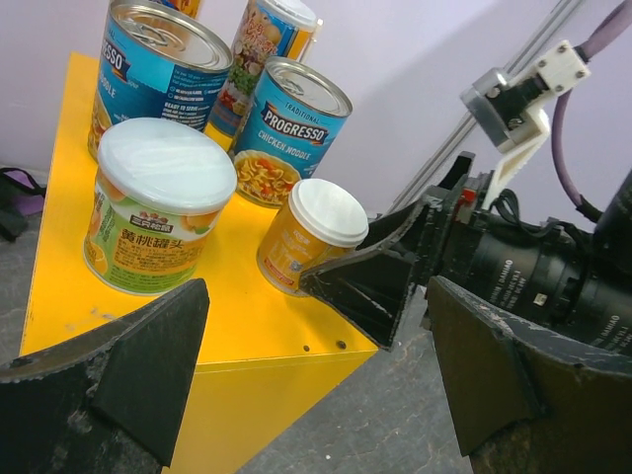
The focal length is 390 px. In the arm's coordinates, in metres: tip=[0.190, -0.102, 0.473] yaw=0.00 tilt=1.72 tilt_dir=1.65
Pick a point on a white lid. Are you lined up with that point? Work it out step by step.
White lid: pixel (159, 160)
Where the gripper would land if it went straight down: (215, 413)
Gap right in the picture: about -0.078 m
Gap up in the picture: about 0.086 m
Picture right, in the arm's axes = (cos(yaw), sin(yaw)) = (cos(0.00), sin(0.00)) = (1.000, 0.000)
Picture up, in the arm's axes = (-sin(yaw), cos(yaw)) = (0.000, 1.000)
Move = gap right * picture right + gap up * picture up = -0.078 * (1.000, 0.000) + 0.086 * (0.000, 1.000) = (-0.078, 0.086) m
Goal = tip + move = (0.190, -0.102) + (-0.078, 0.086) = (0.112, -0.016) m
Length of the move = sqrt((-0.078)^2 + 0.086^2) = 0.116 m
Lined up (within 0.02 m)? 0.116 >= 0.02, so no
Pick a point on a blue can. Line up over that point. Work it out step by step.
Blue can: pixel (299, 111)
Where the gripper would land if it went straight down: (215, 413)
Gap right in the picture: about -0.005 m, after correcting for the viewing angle (in raw pixels, the point is right of the landing spot)
Gap up in the picture: about 0.198 m
Picture right, in the arm's axes = (cos(yaw), sin(yaw)) = (cos(0.00), sin(0.00)) = (1.000, 0.000)
Picture up, in the arm's axes = (-sin(yaw), cos(yaw)) = (0.000, 1.000)
Move = gap right * picture right + gap up * picture up = -0.005 * (1.000, 0.000) + 0.198 * (0.000, 1.000) = (-0.005, 0.198) m
Goal = tip + move = (0.190, -0.102) + (-0.005, 0.198) = (0.185, 0.096) m
Length of the move = sqrt((-0.005)^2 + 0.198^2) = 0.198 m
Lined up before the move (within 0.02 m)? 0.198 >= 0.02, so no
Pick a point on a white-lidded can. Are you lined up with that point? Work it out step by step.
White-lidded can: pixel (321, 222)
Where the gripper would land if it went straight down: (215, 413)
Gap right in the picture: about 0.030 m
Gap up in the picture: about 0.109 m
Picture right, in the arm's axes = (cos(yaw), sin(yaw)) = (cos(0.00), sin(0.00)) = (1.000, 0.000)
Picture up, in the arm's axes = (-sin(yaw), cos(yaw)) = (0.000, 1.000)
Move = gap right * picture right + gap up * picture up = 0.030 * (1.000, 0.000) + 0.109 * (0.000, 1.000) = (0.030, 0.109) m
Goal = tip + move = (0.190, -0.102) + (0.030, 0.109) = (0.220, 0.007) m
Length of the move = sqrt(0.030^2 + 0.109^2) = 0.113 m
Lined up (within 0.02 m)? 0.113 >= 0.02, so no
